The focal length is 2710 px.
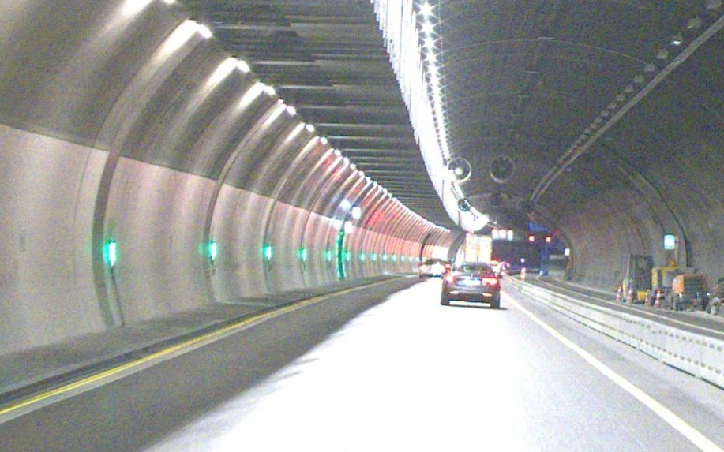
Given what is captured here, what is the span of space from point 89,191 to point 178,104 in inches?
266

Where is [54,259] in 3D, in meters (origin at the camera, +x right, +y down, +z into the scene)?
(-4.42, 0.49, 39.19)

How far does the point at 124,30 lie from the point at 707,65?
42.6 m

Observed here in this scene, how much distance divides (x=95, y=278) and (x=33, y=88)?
876 centimetres

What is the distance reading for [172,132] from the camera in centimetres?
5018

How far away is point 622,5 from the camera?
7113 centimetres

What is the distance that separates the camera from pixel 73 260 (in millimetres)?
41268

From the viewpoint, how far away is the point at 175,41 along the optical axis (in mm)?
42957

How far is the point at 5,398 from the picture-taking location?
26.1 meters

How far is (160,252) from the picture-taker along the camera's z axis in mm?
52300

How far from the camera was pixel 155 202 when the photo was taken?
5127 centimetres

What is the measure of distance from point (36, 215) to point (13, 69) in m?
4.95

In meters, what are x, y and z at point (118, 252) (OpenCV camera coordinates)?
(-4.13, 0.46, 46.14)

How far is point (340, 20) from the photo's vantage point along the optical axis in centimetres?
4506

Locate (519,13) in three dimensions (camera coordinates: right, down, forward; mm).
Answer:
(4332, -5832, 74793)

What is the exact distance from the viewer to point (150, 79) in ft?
144

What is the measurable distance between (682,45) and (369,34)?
28353 millimetres
